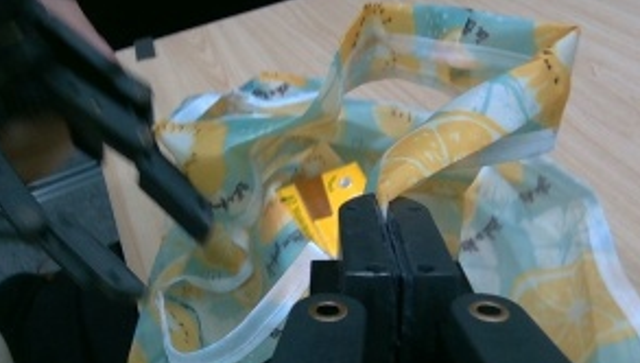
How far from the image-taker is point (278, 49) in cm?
50.5

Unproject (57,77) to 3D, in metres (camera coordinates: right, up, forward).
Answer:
(-0.103, 0.041, 0.191)

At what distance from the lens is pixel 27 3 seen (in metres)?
0.183

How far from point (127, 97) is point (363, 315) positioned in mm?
164

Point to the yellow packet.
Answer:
(324, 204)

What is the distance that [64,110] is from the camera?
19.7 centimetres

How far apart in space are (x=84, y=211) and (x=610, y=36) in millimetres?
1210

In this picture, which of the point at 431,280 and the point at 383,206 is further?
the point at 383,206

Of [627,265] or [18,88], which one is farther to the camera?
[627,265]

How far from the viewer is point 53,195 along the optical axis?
1303 millimetres

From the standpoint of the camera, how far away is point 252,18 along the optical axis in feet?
1.849

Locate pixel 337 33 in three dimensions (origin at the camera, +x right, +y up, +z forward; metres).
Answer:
(0.019, 0.158, 0.516)

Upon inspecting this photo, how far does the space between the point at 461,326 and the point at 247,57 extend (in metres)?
0.467

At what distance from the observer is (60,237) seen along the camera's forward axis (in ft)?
0.566

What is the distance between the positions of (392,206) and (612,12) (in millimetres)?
513

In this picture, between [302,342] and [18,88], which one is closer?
[302,342]

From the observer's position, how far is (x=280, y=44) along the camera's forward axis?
0.512m

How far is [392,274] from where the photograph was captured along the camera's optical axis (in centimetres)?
7.9
